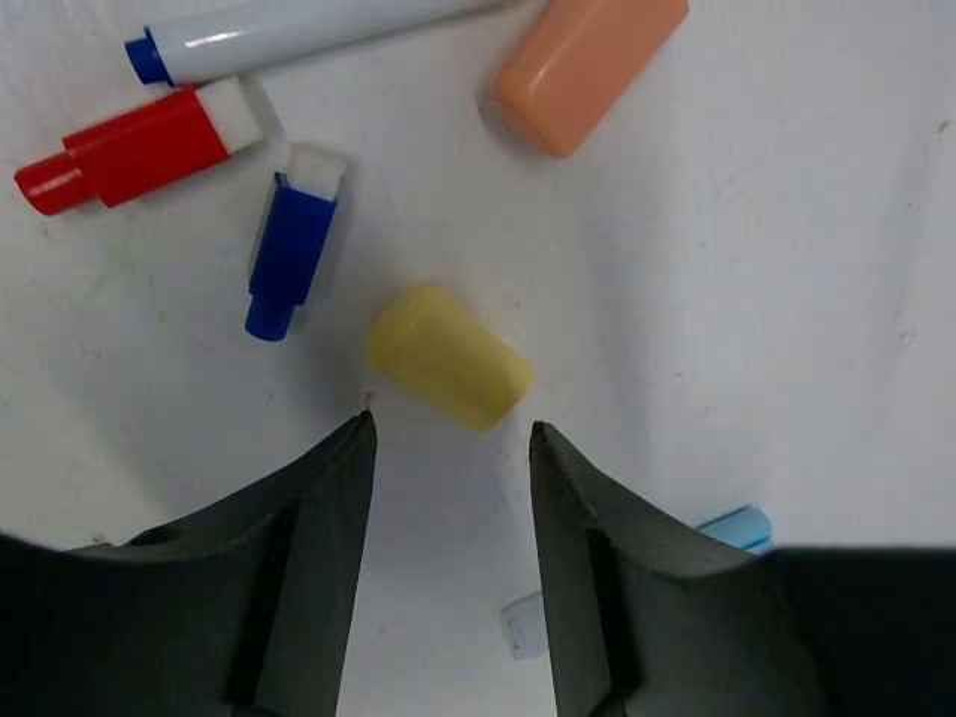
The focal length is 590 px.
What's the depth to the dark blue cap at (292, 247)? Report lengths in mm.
Approximately 116 mm.

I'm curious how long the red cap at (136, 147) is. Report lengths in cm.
Approximately 4.1 cm.

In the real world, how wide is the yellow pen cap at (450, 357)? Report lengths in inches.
Approximately 0.9 in.

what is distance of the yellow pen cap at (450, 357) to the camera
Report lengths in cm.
Approximately 13.6 cm.

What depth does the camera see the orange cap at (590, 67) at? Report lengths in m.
Approximately 0.114 m.

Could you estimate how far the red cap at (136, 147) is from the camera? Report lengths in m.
Approximately 0.100 m.

